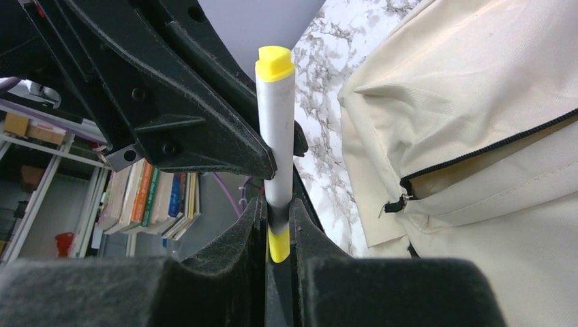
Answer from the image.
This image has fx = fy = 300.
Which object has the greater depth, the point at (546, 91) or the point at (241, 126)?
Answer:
point at (546, 91)
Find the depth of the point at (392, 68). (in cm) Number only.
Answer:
33
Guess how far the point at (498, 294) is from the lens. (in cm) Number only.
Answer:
21
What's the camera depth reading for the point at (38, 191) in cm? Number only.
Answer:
241
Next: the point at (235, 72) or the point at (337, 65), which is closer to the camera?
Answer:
point at (235, 72)
